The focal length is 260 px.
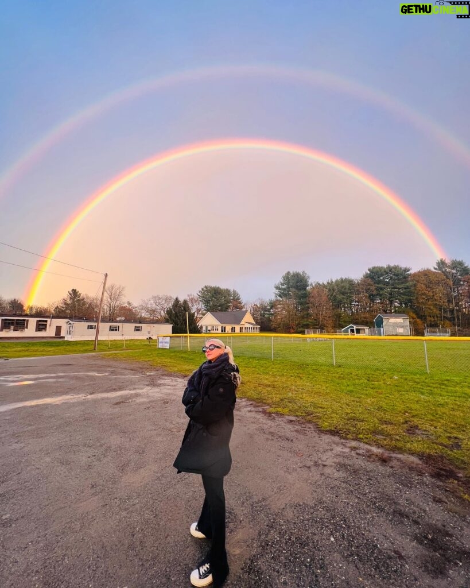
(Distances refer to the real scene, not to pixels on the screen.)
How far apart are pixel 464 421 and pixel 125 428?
260 inches

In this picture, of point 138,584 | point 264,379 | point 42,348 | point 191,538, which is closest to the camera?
point 138,584

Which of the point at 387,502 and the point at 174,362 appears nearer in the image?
the point at 387,502

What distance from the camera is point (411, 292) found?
5400 cm

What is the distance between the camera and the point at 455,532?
2357mm

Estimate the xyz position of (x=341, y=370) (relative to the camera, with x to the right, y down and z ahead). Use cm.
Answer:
(420, 303, 1038)

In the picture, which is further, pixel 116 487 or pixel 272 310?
pixel 272 310

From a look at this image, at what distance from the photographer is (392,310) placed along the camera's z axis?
183ft

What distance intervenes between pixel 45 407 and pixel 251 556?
6418 mm

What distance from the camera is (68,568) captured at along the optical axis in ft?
6.61

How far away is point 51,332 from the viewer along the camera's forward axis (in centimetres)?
4231

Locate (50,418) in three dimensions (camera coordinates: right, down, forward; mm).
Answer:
(-3951, 2669, 5605)

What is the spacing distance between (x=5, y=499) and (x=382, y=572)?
12.4 ft

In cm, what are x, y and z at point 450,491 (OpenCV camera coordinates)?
(245, 224, 297)

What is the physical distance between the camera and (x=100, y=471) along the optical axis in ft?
11.4

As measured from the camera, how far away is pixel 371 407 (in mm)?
6047

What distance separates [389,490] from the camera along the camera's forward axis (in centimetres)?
302

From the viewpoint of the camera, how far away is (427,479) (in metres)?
3.21

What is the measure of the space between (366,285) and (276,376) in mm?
54495

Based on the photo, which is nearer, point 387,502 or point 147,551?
point 147,551

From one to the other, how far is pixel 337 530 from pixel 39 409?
6837 mm

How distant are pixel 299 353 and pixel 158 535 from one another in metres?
16.6

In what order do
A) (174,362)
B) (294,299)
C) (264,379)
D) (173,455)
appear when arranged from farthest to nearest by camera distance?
(294,299)
(174,362)
(264,379)
(173,455)
